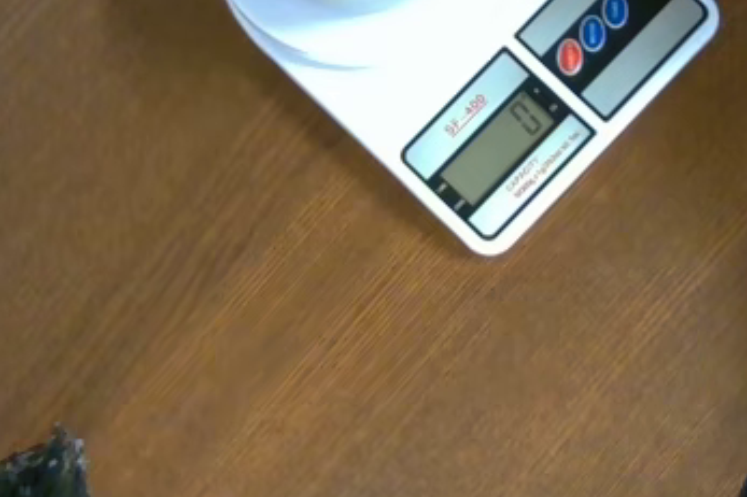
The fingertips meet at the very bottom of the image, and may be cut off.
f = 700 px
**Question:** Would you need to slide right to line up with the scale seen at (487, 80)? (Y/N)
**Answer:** Y

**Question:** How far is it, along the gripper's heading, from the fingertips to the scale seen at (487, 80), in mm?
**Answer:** 236

